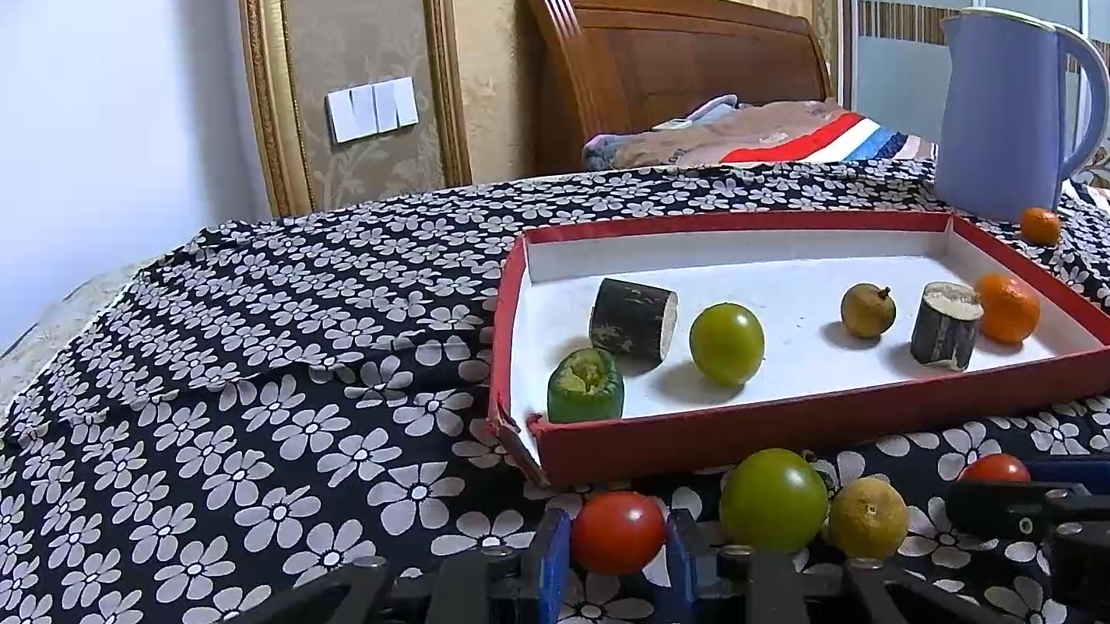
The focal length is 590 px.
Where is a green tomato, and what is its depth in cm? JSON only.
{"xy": [727, 343], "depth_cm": 24.0}
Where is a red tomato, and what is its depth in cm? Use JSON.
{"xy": [619, 532], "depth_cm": 14.3}
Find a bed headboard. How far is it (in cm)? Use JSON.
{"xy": [669, 75], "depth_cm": 142.1}
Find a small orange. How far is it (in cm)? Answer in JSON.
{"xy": [1039, 226], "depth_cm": 43.0}
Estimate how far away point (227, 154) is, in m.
0.752
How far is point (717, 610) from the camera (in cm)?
9.9
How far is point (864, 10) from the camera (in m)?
2.828
